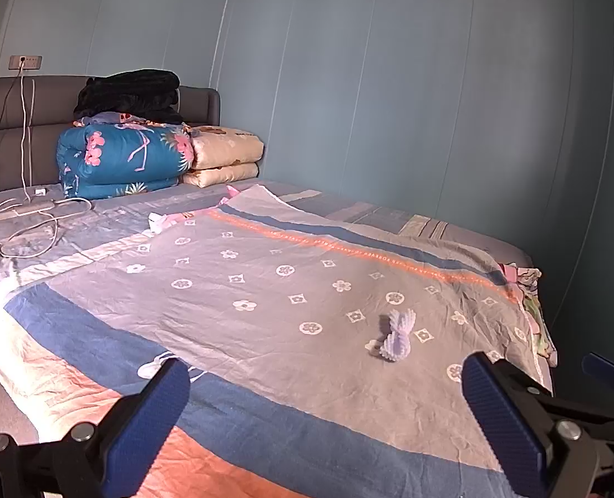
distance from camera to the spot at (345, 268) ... 0.898 meters
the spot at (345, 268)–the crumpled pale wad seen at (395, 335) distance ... 0.321 meters
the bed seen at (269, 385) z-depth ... 0.477 meters
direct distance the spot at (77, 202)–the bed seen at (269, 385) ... 1.303 meters
